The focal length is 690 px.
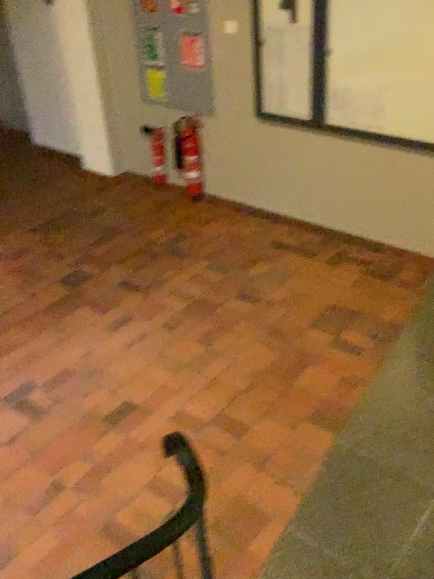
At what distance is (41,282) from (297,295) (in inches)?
72.3

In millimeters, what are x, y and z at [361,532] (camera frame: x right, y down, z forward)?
(595, 998, 2857)

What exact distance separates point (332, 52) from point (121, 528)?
323 centimetres

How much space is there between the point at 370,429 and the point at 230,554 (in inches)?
35.1

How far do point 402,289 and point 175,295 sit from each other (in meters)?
1.52

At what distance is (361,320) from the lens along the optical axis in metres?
4.30

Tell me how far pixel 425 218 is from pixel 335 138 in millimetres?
843

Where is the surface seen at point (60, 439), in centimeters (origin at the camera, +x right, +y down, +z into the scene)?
(-81, 78, 363)

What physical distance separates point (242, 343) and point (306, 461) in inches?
39.9

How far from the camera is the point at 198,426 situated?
12.0ft

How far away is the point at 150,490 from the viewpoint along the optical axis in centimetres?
330

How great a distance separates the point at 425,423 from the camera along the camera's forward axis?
11.0 feet

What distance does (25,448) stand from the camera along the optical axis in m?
3.59

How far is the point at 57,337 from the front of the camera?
439 cm

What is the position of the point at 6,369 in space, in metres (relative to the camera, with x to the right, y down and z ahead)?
(-1.26, 0.47, 4.15)

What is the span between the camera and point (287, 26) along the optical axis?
4.66 meters

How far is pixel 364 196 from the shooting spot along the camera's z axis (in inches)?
193

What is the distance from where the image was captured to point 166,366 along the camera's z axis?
409cm
